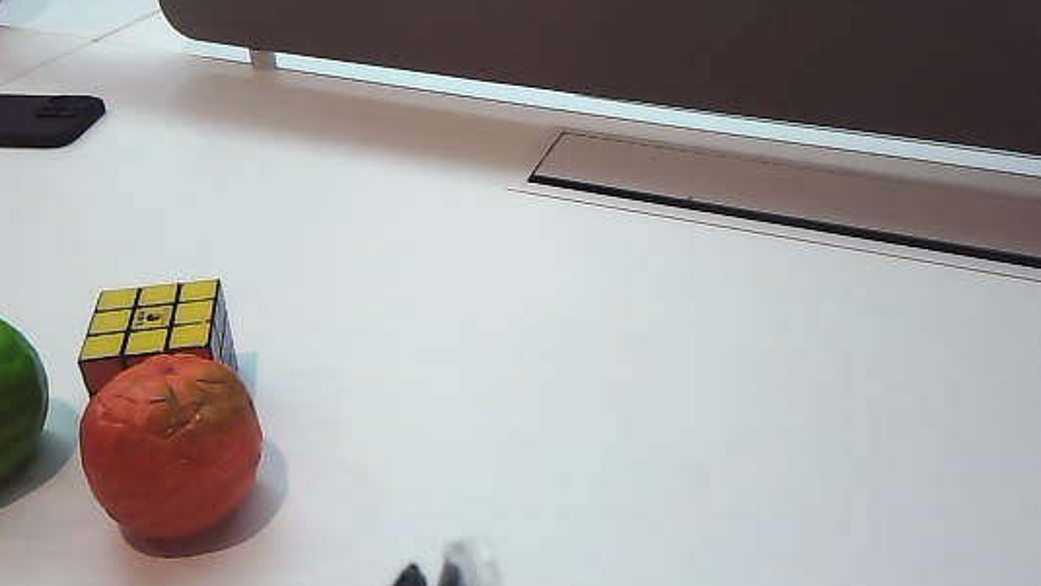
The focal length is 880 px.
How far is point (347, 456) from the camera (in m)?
0.428
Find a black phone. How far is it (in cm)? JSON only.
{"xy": [4, 121], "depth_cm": 72.7}
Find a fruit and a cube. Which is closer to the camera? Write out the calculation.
Fruit: pixel (168, 429), depth ≈ 35.5 cm
Cube: pixel (143, 322), depth ≈ 42.4 cm
Comparison: 35.5 < 42.4
Closer to the camera: fruit
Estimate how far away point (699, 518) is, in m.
0.397
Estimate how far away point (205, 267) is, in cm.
56.7
